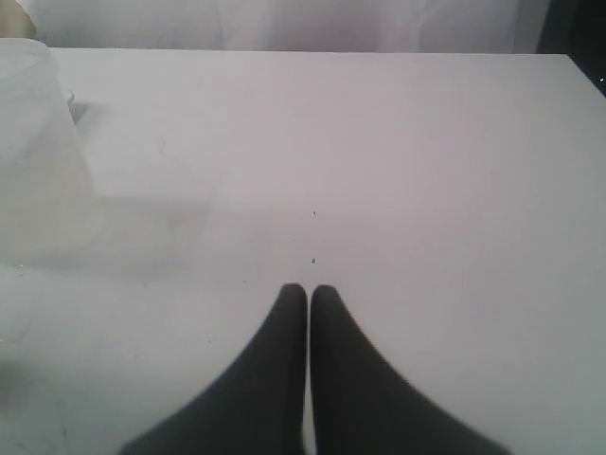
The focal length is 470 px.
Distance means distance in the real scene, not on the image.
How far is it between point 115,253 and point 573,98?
1.562 ft

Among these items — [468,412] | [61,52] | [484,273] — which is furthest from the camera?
[61,52]

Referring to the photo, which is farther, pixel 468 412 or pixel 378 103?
pixel 378 103

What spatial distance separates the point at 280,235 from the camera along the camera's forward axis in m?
0.333

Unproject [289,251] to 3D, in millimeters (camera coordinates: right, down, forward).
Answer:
(-8, 31, 319)

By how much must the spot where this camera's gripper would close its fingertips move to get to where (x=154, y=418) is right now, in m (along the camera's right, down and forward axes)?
(-0.072, 0.068, 0.105)

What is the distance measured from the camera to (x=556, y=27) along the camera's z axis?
65.8cm

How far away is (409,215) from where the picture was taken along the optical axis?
346 mm

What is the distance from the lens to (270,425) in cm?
6.2

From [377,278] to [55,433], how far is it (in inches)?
7.47

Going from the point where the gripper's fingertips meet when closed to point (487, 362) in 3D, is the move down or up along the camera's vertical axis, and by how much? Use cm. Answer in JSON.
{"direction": "down", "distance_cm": 4.7}

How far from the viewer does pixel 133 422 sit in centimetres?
22.4

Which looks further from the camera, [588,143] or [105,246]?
[588,143]

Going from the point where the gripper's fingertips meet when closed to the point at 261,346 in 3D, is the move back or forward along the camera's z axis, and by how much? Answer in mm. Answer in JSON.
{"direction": "back", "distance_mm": 34}

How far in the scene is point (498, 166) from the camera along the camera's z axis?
15.64 inches

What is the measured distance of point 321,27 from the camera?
0.641 m

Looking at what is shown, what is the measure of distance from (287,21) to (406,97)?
0.227 metres

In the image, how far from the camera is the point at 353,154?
0.421m

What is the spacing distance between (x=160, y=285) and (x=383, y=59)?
447 millimetres

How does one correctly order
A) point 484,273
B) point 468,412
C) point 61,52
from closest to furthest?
point 468,412, point 484,273, point 61,52

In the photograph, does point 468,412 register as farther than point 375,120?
No

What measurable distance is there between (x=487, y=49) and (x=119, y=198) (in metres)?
0.517

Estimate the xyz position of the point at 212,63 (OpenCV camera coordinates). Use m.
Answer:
(-0.118, -0.190, 0.623)

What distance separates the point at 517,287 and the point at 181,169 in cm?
27.9

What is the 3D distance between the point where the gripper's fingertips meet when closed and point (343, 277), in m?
0.179

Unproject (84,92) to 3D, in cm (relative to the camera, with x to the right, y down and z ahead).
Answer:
(-25.6, -13.5, 55.6)

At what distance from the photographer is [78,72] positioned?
60.9 cm
